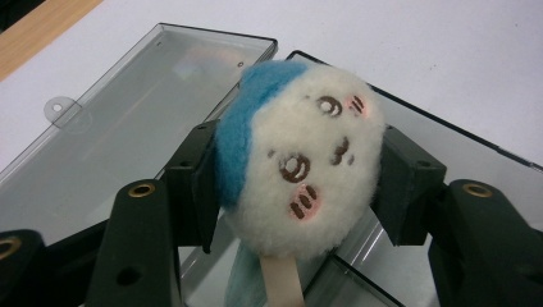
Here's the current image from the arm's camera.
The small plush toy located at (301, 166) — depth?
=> 0.070 metres
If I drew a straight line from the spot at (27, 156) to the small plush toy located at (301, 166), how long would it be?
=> 0.203 metres
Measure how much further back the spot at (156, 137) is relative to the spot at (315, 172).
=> 0.102 metres
